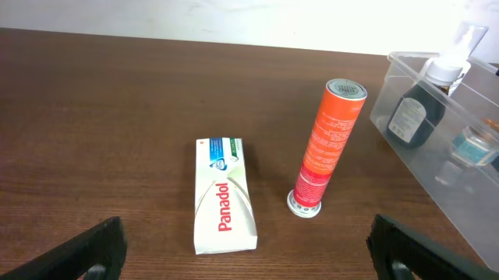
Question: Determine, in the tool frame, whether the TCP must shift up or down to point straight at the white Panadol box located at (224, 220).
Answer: down

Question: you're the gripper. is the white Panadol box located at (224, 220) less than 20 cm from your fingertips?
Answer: yes

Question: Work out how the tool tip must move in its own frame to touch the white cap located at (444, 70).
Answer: 21.4 cm right, 2.1 cm up, 21.2 cm forward

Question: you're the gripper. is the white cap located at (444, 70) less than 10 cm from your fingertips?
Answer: no

